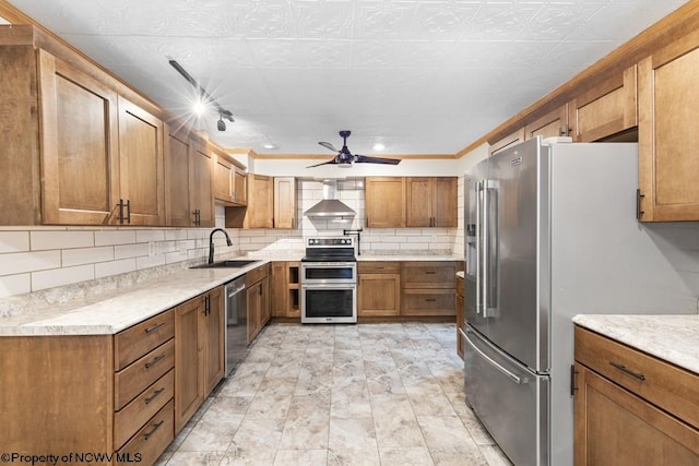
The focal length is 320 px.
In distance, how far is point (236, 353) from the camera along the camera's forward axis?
3.00 m

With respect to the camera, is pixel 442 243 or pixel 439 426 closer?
pixel 439 426

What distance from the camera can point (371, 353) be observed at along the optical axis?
343cm

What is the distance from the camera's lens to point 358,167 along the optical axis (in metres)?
4.98

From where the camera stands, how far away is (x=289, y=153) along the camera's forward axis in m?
4.79

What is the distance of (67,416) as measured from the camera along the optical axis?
138 centimetres

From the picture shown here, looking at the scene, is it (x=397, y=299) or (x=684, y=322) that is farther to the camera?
(x=397, y=299)

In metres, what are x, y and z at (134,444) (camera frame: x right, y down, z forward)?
(-1.02, 1.01, 1.53)

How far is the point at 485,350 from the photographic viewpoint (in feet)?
6.72

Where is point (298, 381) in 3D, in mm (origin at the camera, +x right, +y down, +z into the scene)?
(-439, 1285, 2791)

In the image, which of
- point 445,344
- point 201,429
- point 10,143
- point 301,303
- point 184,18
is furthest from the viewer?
point 301,303

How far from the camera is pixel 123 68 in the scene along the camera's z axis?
2221 mm

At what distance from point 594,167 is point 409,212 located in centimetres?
331

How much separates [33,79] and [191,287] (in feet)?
4.59

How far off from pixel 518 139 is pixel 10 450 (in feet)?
11.5

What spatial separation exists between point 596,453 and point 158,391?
2.14 m

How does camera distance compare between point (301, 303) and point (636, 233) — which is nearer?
point (636, 233)

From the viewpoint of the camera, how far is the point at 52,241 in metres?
1.84

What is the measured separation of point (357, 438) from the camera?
6.68ft

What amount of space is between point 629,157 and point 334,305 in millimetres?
3545

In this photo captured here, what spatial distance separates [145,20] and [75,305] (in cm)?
159

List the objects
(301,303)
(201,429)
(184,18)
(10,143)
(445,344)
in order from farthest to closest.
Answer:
(301,303) > (445,344) > (201,429) > (184,18) > (10,143)

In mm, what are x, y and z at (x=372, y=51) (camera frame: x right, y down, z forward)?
(149, -1149, 2045)
